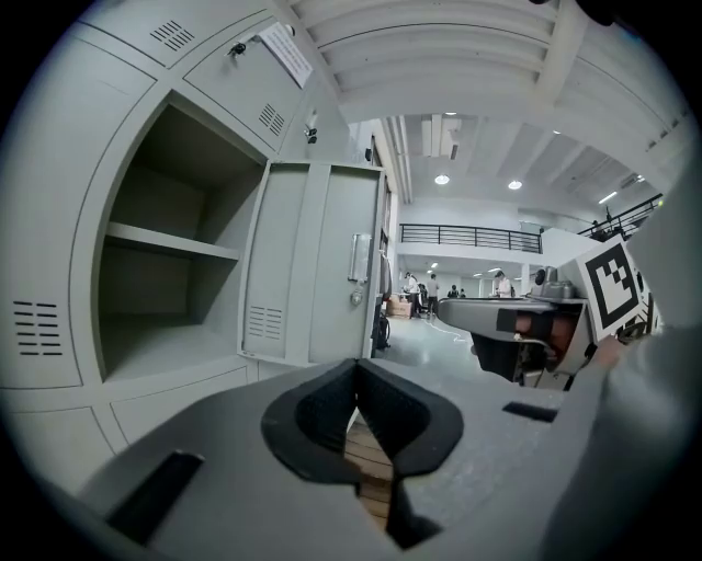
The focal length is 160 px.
How far away does pixel x=461, y=207 sit from the point where this was shot (meters)?
Answer:
5.44
Depth of pixel x=384, y=134 from the viewer (meters)?
Answer:
3.21
depth from camera for the door located at x=313, y=268
Use meters.
Answer:
0.29
At what distance from the camera does pixel x=358, y=213 appear (meters)?
Answer:
0.31
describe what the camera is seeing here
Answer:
A fisheye view over a grey gripper with black fingers, showing grey metal lockers on the left and a large white indoor space with people and a railed upper level in the background.
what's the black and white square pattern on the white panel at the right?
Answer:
It's a fiducial marker, like an ArUco or AprilTag.
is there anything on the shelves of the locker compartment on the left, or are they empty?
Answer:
The shelves are empty.
